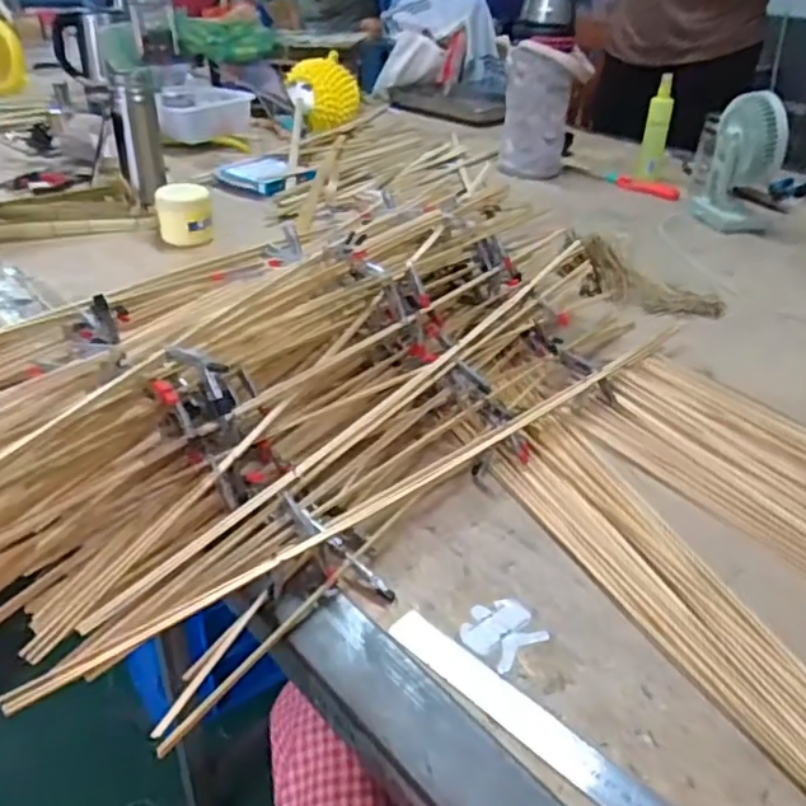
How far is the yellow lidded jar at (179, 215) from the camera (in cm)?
110.4
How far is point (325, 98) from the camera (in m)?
1.706
